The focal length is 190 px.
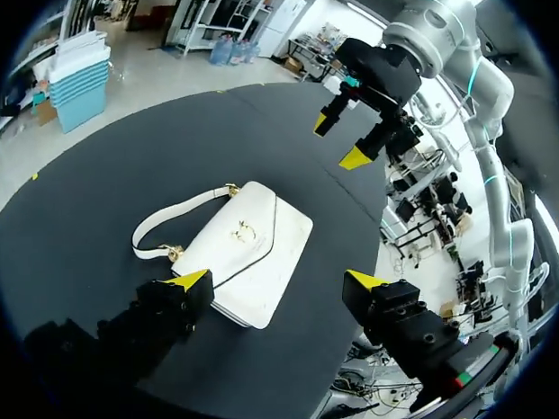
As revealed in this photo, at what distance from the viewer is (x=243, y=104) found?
0.53 m

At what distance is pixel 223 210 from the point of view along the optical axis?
257 mm

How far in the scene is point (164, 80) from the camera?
160.8cm

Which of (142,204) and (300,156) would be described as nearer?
(142,204)

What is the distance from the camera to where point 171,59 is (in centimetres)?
192.5

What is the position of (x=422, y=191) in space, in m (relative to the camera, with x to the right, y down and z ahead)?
(1.743, -0.219, 1.836)

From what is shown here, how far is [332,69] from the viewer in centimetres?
382.5

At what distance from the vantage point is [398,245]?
2081mm

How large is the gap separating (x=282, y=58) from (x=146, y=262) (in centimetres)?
576.6

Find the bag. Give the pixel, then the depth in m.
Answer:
(246,254), 0.237 m

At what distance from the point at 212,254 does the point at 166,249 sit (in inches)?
2.36

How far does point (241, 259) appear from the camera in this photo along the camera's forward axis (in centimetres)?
23.1

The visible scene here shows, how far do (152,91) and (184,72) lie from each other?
0.77 metres

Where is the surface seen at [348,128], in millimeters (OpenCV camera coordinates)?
(377, -441, 921)

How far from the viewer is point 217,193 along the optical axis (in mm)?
322

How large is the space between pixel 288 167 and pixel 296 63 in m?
5.27

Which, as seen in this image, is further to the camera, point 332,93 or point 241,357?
point 332,93

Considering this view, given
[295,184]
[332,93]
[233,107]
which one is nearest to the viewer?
[295,184]
